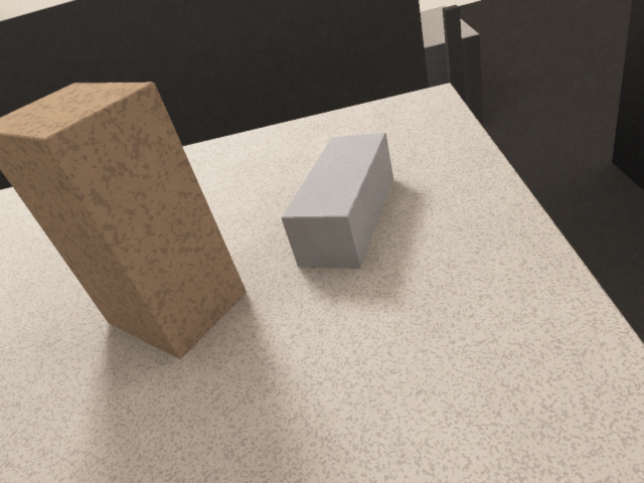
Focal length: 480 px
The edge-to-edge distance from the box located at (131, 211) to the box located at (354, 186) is 0.045 meters.
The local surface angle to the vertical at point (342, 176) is 90°.
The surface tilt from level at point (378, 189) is 90°.
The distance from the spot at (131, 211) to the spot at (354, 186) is 0.165 meters.
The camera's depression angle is 35°.
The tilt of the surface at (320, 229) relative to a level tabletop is 90°.
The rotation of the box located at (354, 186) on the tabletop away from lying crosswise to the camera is 72°.
